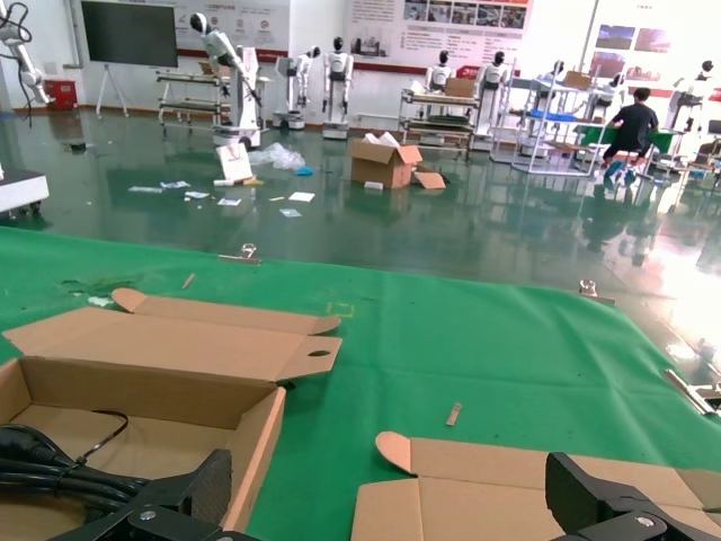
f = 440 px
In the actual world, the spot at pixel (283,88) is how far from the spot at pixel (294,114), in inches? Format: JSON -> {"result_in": 15.4}
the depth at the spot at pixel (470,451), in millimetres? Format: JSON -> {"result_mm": 399}
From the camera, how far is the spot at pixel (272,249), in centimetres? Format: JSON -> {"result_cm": 283.3}
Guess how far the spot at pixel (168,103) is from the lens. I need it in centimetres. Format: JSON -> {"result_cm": 588.7}
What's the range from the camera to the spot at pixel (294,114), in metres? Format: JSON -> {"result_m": 6.167}
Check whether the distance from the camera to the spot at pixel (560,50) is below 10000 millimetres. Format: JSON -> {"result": true}
